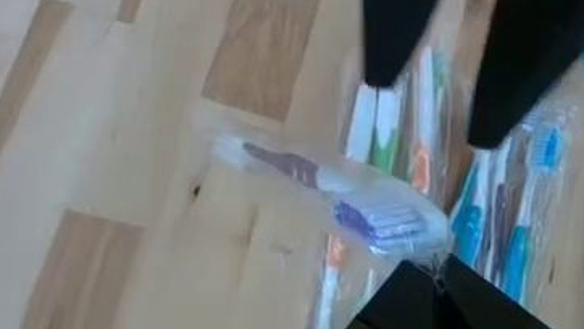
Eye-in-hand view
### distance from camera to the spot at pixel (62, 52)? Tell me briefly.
It's 28.7 cm away.

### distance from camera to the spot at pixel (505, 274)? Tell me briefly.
It's 27.9 cm away.

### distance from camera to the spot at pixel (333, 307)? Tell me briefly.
It's 28.0 cm away.

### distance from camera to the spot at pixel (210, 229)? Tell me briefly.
It's 28.0 cm away.

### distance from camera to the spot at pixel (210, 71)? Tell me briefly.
It's 29.5 cm away.

